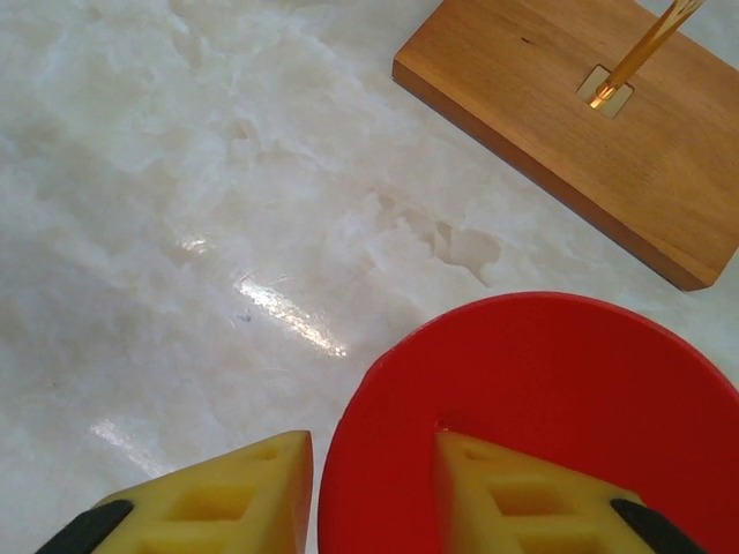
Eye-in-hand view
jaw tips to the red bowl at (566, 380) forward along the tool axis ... 0.7 centimeters
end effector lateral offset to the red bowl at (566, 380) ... 4.0 centimeters to the right
